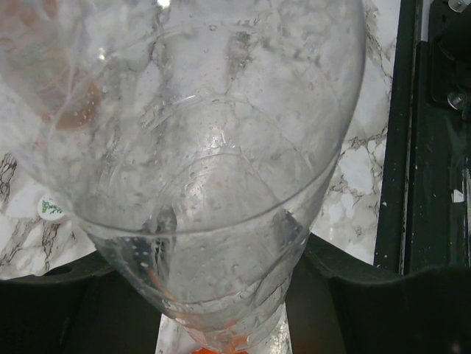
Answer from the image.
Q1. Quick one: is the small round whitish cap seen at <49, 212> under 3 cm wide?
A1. yep

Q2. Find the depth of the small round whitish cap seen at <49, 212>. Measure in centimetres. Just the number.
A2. 26

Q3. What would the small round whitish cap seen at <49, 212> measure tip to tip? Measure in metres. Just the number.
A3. 0.03

